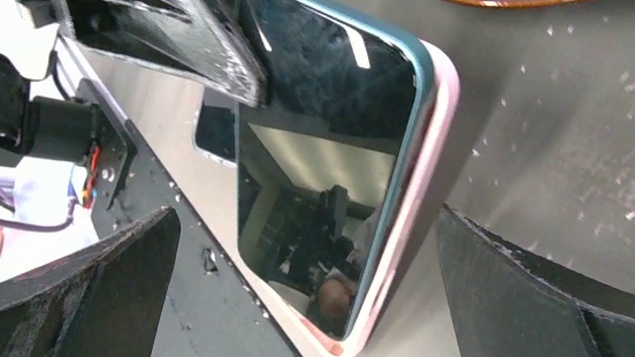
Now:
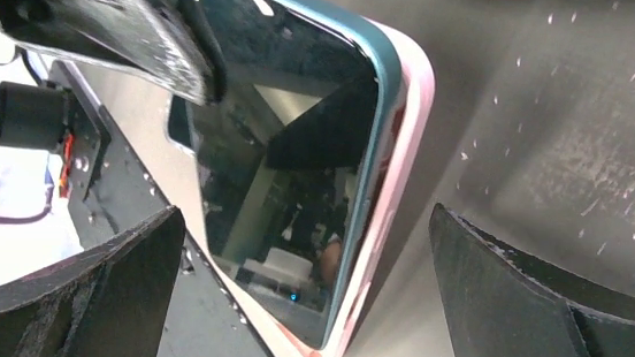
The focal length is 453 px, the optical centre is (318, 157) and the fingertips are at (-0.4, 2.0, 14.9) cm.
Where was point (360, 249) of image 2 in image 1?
[389, 236]
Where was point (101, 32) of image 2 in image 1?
[164, 42]
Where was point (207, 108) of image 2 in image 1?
[257, 110]
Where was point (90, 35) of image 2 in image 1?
[152, 44]
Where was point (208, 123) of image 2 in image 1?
[249, 128]
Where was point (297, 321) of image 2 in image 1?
[320, 314]
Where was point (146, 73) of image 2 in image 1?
[205, 78]
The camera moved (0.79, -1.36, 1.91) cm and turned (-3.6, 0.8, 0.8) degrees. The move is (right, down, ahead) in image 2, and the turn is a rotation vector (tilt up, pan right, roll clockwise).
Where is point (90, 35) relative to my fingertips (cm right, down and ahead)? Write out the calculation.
Same point in image 1: (152, 44)
Lens distortion: small
With the camera's turn undone = (152, 44) rotated by (3.6, -0.8, -0.8) degrees = (140, 15)
Parallax in x = 140 - 90 = 50 px
Pixels from centre = 140 - 318 = -178 px
Depth = (focal length · move right - pixels from centre · move ahead) / parallax = (453 · 0.79 - (-178) · 1.91) / 50 = (357.87 - (-339.98)) / 50 = 697.85 / 50 = 14.0 cm
Right of the camera = (x - centre x) · depth / focal length = (90 - 318) · 14.0 / 453 = -7.0 cm
Down from the camera = (y - centre y) · depth / focal length = (35 - 157) · 14.0 / 453 = -3.8 cm
Offset = (right, down, depth) - fingertips = (-7.0, -3.8, 14.0) - (-0.4, 2.0, 14.9) = (-6.6, -5.8, -0.9) cm
Between the fingers? no
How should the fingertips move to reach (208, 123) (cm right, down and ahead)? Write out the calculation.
Same point in image 1: (249, 128)
Lens distortion: small
With the camera's turn undone = (249, 128) rotated by (3.6, -0.8, -0.8) degrees = (241, 100)
Parallax in x = 241 - 208 = 33 px
Pixels from centre = 241 - 318 = -77 px
Depth = (focal length · move right - pixels from centre · move ahead) / parallax = (453 · 0.79 - (-77) · 1.91) / 33 = (357.87 - (-147.07)) / 33 = 504.94 / 33 = 15.3 cm
Right of the camera = (x - centre x) · depth / focal length = (208 - 318) · 15.3 / 453 = -3.7 cm
Down from the camera = (y - centre y) · depth / focal length = (123 - 157) · 15.3 / 453 = -1.1 cm
Offset = (right, down, depth) - fingertips = (-3.7, -1.1, 15.3) - (-0.4, 2.0, 14.9) = (-3.3, -3.1, 0.4) cm
Between the fingers? no
